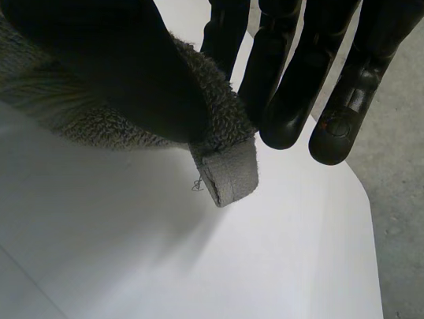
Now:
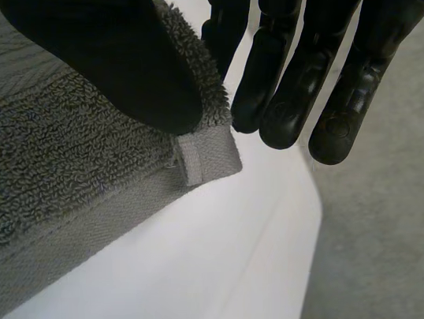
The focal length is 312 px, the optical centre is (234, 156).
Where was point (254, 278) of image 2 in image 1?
[329, 262]
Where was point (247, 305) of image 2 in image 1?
[331, 287]
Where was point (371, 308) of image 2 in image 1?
out of view
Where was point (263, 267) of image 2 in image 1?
[334, 251]
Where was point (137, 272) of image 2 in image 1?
[232, 259]
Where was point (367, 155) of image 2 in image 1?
[400, 131]
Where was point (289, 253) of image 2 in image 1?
[352, 238]
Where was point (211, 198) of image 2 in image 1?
[272, 190]
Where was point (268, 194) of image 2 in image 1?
[317, 184]
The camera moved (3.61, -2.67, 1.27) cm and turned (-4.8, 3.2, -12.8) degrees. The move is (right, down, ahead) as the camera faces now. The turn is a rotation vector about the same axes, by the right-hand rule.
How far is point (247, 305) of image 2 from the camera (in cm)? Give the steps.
Match in image 1: (331, 287)
Lens distortion: small
With the camera's turn undone = (331, 287) rotated by (4.8, -3.2, 12.8) degrees = (283, 271)
Parallax in x = 283 - 247 = 36 px
Pixels from centre = 283 - 234 = 49 px
Depth = (focal length * move right - pixels from centre * move ahead) / parallax = (312 * 3.61 - 49 * 1.27) / 36 = (1126.32 - 62.23) / 36 = 1064.09 / 36 = 29.6 cm
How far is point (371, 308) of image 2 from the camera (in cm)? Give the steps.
Match in image 1: out of view, so can't triangulate
Depth ~ 66.9 cm
